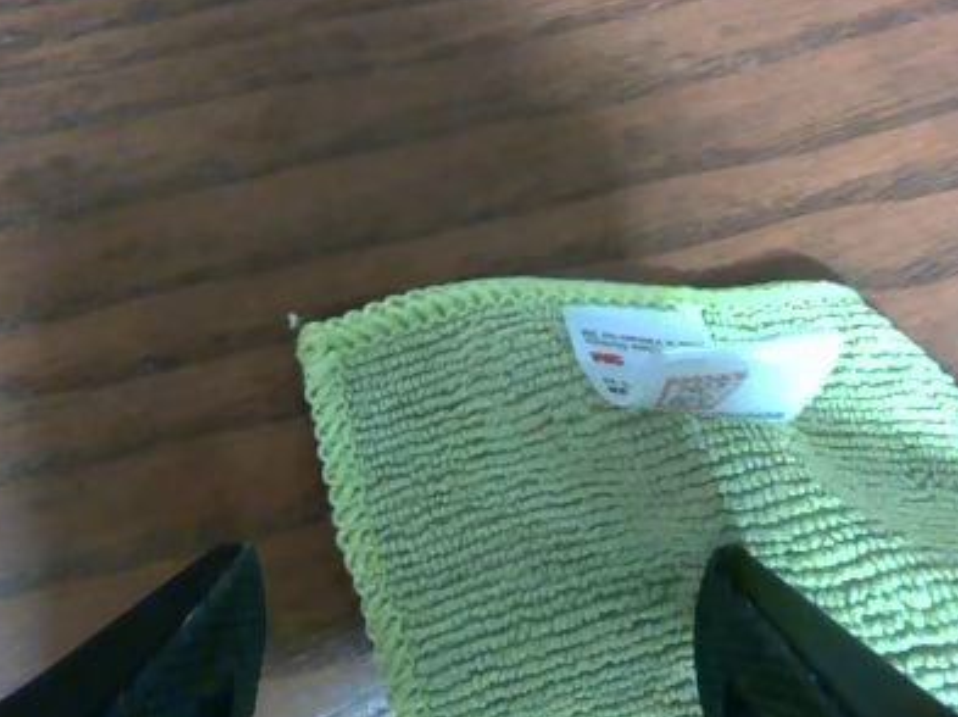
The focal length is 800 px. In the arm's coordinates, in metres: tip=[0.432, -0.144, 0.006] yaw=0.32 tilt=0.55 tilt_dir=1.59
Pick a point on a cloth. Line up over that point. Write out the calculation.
Cloth: at (542, 503)
Going straight down, the gripper lands at: (461, 578)
Gap right in the picture ≈ 0.010 m
Gap up in the picture ≈ 0.008 m
Picture right, in the arm's axes = (cos(yaw), sin(yaw)) = (cos(0.32), sin(0.32)) = (0.949, 0.315)
Picture up, in the arm's axes = (-sin(yaw), cos(yaw)) = (-0.315, 0.949)
Move = gap right · picture right + gap up · picture up = 0.010 · (0.949, 0.315) + 0.008 · (-0.315, 0.949) = (0.007, 0.011) m
Goal = tip + move = (0.432, -0.144) + (0.007, 0.011) = (0.439, -0.133) m
Distance to move = √(0.007² + 0.011²) = 0.013 m
Lined up already (within 0.02 m)? 0.013 < 0.02, so yes
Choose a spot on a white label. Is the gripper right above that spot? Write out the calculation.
White label: at (654, 364)
Going straight down, the gripper lands at: (461, 578)
Gap right in the picture ≈ 0.026 m
Gap up in the picture ≈ 0.026 m
Picture right, in the arm's axes = (cos(yaw), sin(yaw)) = (cos(0.32), sin(0.32)) = (0.949, 0.315)
Picture up, in the arm's axes = (-sin(yaw), cos(yaw)) = (-0.315, 0.949)
Move = gap right · picture right + gap up · picture up = 0.026 · (0.949, 0.315) + 0.026 · (-0.315, 0.949) = (0.016, 0.033) m
Goal = tip + move = (0.432, -0.144) + (0.016, 0.033) = (0.448, -0.111) m
Distance to move = √(0.016² + 0.033²) = 0.037 m
Lined up (within 0.02 m)? 0.037 ≥ 0.02, so no
